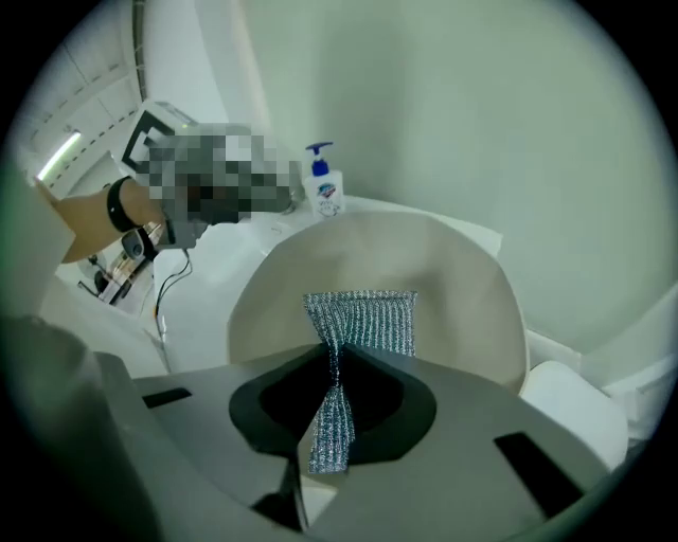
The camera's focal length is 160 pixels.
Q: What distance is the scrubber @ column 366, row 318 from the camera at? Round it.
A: 5 inches
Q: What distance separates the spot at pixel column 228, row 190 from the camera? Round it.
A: 5 inches
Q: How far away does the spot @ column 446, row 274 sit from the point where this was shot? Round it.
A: 8 inches
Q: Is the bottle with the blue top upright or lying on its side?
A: Standing upright
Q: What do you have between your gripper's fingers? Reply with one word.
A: Scrubber
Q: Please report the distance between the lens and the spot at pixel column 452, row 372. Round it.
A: 2 inches
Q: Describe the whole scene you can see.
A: Your gripper is pinching a sparkly, striped blue-and-silver scrubber in front of a large beige basin-like object. Behind it, a white pump bottle with a blue top stands on a white surface beside a pale green wall. On the left, a person's arm with a dark wristband reaches in, and the area around the hand is pixelated.
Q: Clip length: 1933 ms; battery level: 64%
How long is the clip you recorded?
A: The clip is 1933 ms long.
